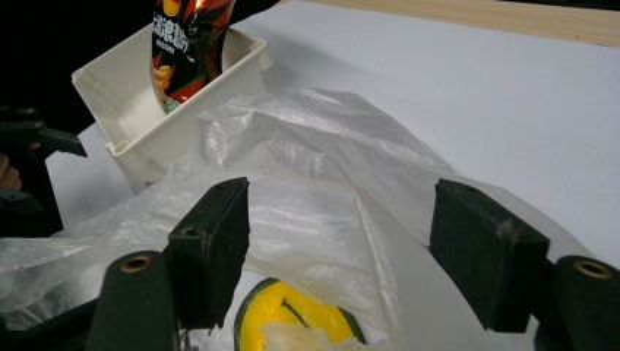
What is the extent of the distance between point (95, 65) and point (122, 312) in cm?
56.5

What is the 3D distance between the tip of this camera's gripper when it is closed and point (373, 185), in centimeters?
16.5

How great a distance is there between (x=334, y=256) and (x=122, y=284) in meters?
0.198

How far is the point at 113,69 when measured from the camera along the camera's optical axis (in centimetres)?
50.6

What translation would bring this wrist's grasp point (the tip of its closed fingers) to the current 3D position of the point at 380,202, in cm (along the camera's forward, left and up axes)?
(14.8, -4.9, -1.6)

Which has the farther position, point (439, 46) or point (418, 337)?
point (439, 46)

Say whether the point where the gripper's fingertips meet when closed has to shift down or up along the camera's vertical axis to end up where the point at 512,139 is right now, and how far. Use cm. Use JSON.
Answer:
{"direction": "up", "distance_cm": 3.6}

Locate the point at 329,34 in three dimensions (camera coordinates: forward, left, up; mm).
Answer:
(462, -29, 206)

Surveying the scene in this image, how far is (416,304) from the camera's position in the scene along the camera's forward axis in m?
0.210

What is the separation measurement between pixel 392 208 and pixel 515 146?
11.0 cm

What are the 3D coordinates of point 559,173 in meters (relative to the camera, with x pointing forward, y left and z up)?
(0.229, -0.181, 0.002)

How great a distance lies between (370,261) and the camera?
0.766ft

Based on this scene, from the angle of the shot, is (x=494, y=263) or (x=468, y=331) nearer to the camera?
(x=494, y=263)

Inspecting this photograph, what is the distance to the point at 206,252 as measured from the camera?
0.220ft

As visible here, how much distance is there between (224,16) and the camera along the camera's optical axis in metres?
0.323

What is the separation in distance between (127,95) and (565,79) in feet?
1.937

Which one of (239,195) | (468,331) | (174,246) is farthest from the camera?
(468,331)

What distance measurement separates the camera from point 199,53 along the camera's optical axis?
1.062 feet

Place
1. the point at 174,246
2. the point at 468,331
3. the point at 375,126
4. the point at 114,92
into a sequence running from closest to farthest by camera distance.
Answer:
the point at 174,246, the point at 468,331, the point at 375,126, the point at 114,92

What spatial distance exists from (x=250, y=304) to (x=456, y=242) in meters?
0.204

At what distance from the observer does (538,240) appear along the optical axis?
2.57 inches

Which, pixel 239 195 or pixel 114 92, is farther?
pixel 114 92

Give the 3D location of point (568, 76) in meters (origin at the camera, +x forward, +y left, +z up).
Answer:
(0.276, -0.226, 0.086)

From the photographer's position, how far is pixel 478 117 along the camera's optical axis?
0.930 ft

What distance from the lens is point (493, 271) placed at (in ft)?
0.233

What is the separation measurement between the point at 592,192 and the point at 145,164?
14.70 inches

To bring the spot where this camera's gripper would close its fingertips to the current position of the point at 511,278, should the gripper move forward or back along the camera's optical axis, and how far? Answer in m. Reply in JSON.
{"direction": "back", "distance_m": 0.045}
